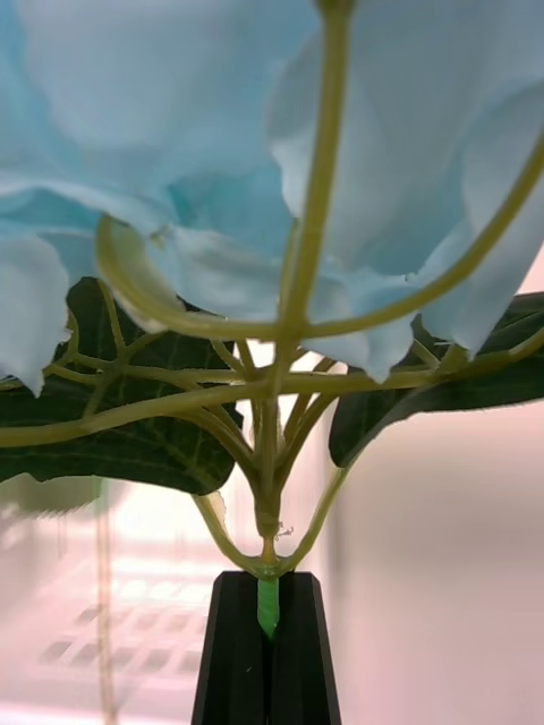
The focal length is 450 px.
Query: Identify whichever of the point at 19,536 and the point at 523,538 lies farther from the camera.
Result: The point at 19,536
Query: What depth would a depth sensor at the camera report for the point at 331,579?
Result: About 35.3 cm
Query: What's the depth of the point at 415,570 in this frame?
Result: About 34.3 cm
Query: please estimate depth for the point at 441,431
Result: About 34.3 cm
Query: Please tell me the depth of the point at 308,561 as seen from the camera.
Result: About 35.5 cm
Query: is the point at 509,476 closer than 50 cm to the camera
Result: Yes
Query: Kindly provide the distance between the point at 308,561 and the point at 523,538.
Result: About 16.3 cm
